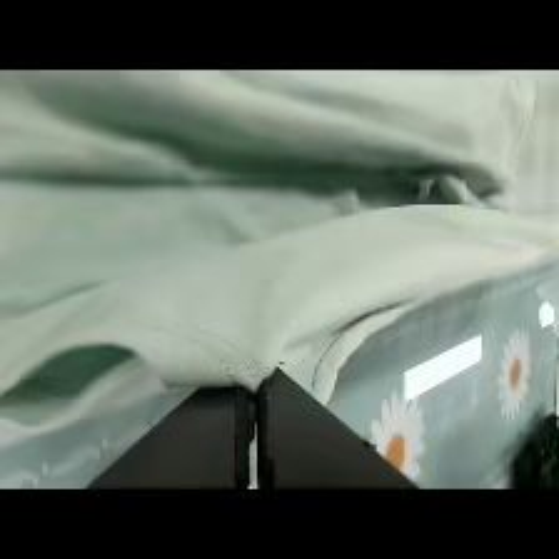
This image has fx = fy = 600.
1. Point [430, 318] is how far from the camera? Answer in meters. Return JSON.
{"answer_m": 0.597}
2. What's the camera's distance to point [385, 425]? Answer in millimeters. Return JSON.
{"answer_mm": 543}
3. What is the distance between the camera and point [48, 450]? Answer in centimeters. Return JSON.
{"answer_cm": 30.0}
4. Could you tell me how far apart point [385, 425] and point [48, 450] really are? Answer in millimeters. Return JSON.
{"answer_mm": 330}
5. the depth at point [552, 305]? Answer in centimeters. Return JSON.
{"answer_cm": 88.3}
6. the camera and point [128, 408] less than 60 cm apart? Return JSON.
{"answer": true}
